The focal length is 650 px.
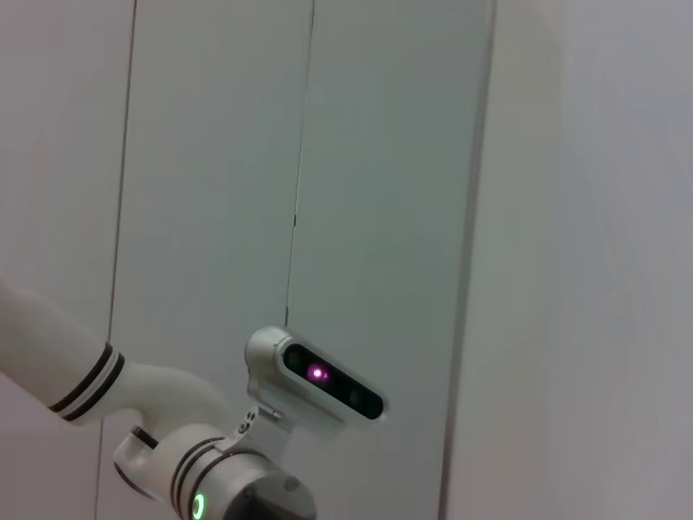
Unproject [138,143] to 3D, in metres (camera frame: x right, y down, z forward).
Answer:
(-0.462, -0.254, 1.413)

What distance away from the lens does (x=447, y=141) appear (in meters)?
1.38

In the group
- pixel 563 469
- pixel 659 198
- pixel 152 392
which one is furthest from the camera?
pixel 563 469

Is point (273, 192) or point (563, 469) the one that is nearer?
point (563, 469)

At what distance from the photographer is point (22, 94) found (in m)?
1.40

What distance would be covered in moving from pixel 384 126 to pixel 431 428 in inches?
25.57

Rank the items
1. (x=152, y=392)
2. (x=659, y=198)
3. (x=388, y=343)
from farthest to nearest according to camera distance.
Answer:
(x=388, y=343) > (x=659, y=198) > (x=152, y=392)

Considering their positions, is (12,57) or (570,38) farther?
(12,57)

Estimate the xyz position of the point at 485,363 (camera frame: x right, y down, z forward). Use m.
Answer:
(0.232, 0.178, 1.156)

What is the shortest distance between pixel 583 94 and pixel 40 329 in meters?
0.71

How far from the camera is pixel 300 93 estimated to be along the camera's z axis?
140.3 cm

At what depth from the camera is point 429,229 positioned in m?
1.38

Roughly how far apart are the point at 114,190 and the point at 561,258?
96.8 cm

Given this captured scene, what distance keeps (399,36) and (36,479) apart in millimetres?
1221

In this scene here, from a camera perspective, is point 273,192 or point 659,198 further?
point 273,192

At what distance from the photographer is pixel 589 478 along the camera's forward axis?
0.76 m

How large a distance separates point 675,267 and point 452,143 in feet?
2.62

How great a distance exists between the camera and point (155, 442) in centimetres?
41.0

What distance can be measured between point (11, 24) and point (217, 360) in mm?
834

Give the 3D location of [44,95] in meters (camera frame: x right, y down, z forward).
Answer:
(-0.656, -0.353, 1.406)

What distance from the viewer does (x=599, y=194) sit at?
779mm

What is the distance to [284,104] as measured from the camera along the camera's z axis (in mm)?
1405

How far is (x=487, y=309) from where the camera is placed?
116.2cm
